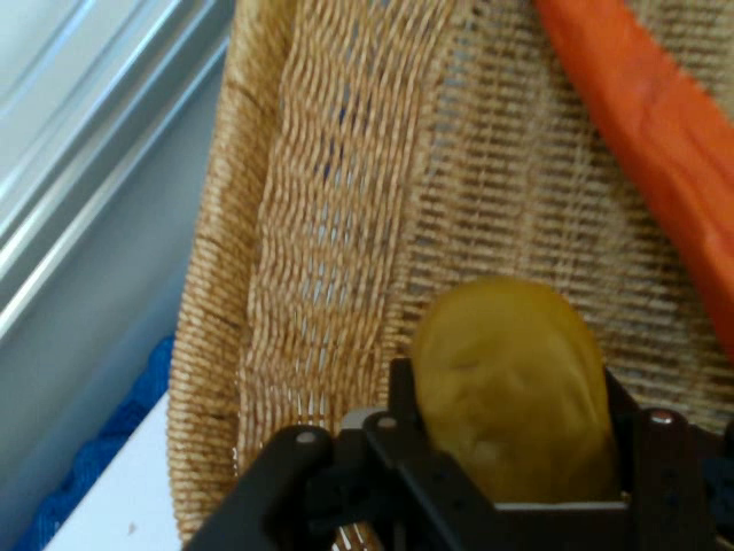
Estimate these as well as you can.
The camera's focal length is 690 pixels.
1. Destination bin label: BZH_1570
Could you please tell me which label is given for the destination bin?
The destination bin label is BZH_1570.
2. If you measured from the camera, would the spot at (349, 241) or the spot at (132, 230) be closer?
the spot at (349, 241)
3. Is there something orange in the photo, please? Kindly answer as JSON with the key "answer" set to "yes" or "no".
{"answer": "yes"}
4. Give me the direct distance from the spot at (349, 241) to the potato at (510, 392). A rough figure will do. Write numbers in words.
eleven centimetres
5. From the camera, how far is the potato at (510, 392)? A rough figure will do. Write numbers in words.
fifteen centimetres
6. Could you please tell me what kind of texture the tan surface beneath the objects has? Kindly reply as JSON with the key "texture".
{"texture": "woven"}
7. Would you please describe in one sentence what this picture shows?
A black gripper is at a rounded yellowish-brown object that looks like a potato, over a tan woven basket that also holds a long orange object.
